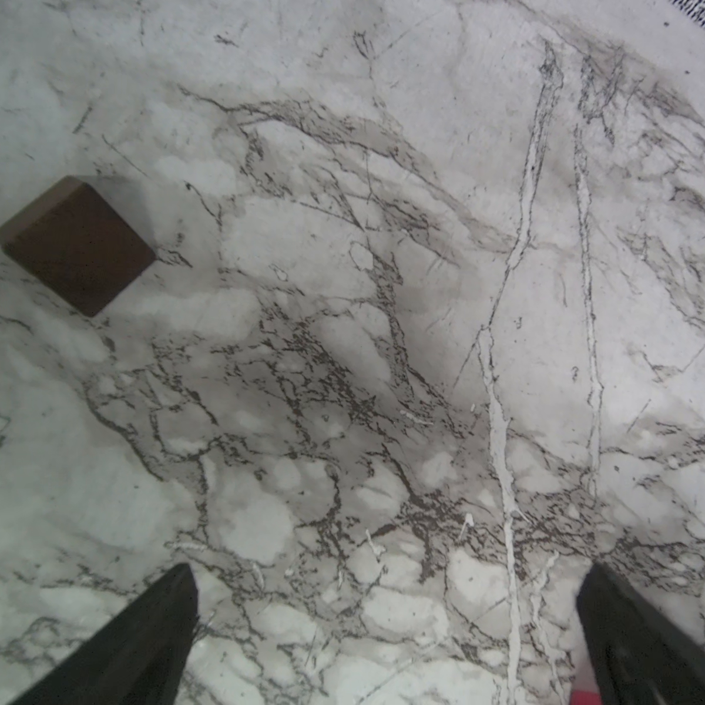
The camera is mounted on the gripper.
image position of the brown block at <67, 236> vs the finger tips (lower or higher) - higher
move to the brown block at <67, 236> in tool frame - left: 3.8 inches / up: 2.6 inches / forward: 2.5 inches
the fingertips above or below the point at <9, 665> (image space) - above
